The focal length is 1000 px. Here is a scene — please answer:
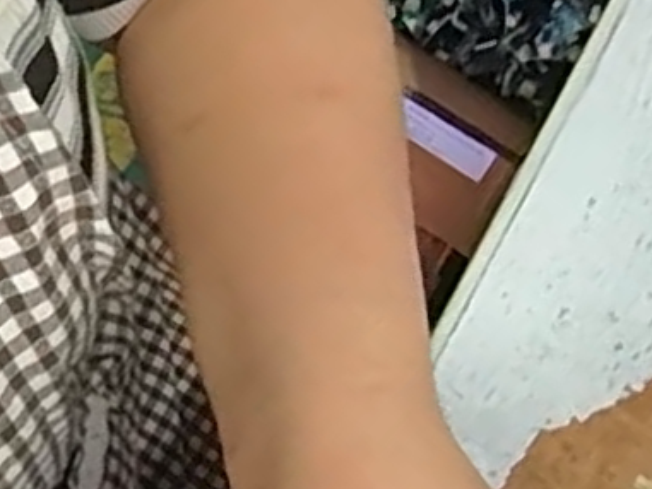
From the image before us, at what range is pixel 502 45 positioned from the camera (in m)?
0.55

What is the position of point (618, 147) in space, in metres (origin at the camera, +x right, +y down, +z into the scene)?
(0.090, -0.029, 0.324)

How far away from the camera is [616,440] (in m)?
0.28

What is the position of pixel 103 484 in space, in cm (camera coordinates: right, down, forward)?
(-8.5, 9.2, 37.1)

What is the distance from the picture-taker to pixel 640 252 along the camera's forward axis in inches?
12.06

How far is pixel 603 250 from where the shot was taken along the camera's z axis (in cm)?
30.5

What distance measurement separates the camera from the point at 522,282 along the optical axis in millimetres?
296

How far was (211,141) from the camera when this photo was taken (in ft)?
0.84

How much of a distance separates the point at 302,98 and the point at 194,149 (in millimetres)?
31

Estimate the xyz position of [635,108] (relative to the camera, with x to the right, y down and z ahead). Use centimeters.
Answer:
(9.7, -4.2, 33.2)

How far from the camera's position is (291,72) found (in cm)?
26.0

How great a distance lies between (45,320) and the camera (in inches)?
9.05

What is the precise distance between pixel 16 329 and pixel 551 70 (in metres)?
0.38

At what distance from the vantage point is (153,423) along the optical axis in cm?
44.9
